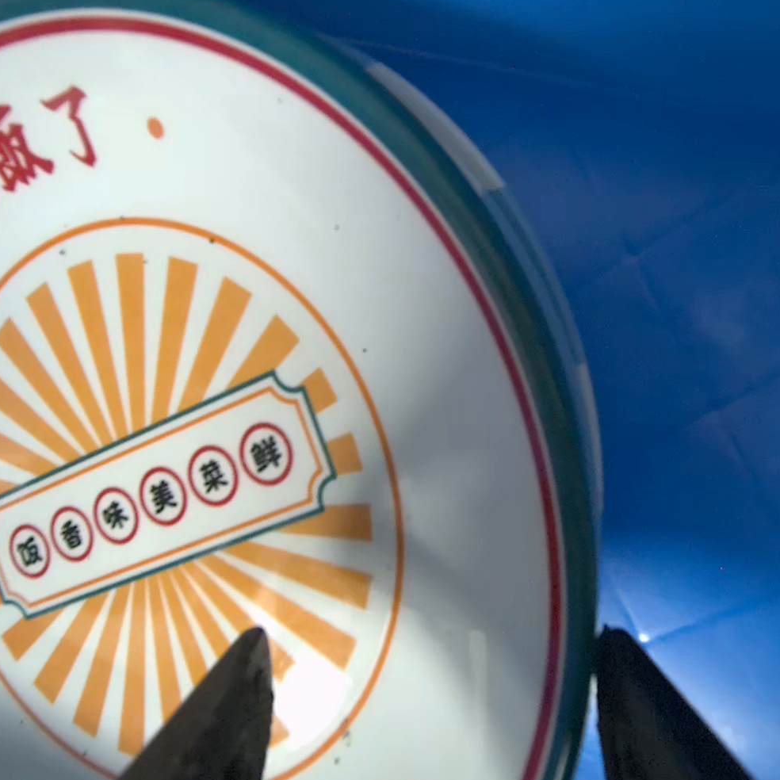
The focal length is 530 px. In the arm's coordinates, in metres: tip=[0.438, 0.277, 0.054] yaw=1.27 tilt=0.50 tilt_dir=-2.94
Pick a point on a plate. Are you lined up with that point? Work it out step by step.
Plate: at (160, 378)
Where the gripper would land: (439, 642)
Offset right in the image ≈ -0.062 m
Offset up in the image ≈ 0.046 m
Image right, in the arm's axes = (cos(yaw), sin(yaw)) = (cos(1.27), sin(1.27)) = (0.296, 0.955)
Image up, in the arm's axes = (-sin(yaw), cos(yaw)) = (-0.955, 0.296)
Move = offset right × image right + offset up × image up = -0.062 × (0.296, 0.955) + 0.046 × (-0.955, 0.296) = (-0.062, -0.046) m
Target = tip + move = (0.438, 0.277) + (-0.062, -0.046) = (0.376, 0.231) m
Length of the move = √((-0.062)² + (-0.046)²) = 0.077 m
Lined up (within 0.02 m)? 0.077 ≥ 0.02, so no
